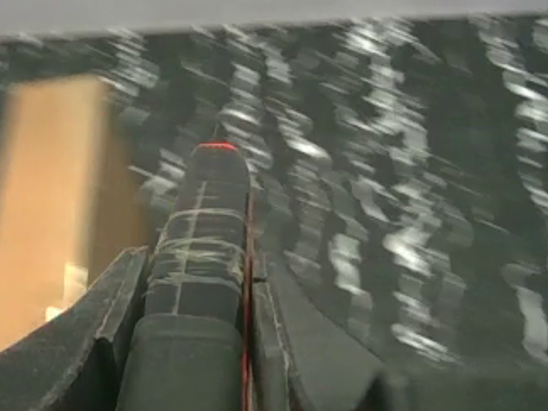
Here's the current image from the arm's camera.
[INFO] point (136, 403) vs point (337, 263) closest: Point (136, 403)
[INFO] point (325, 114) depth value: 71 cm
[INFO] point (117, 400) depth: 10 cm
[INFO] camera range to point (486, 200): 65 cm
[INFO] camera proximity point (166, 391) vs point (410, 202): Point (166, 391)
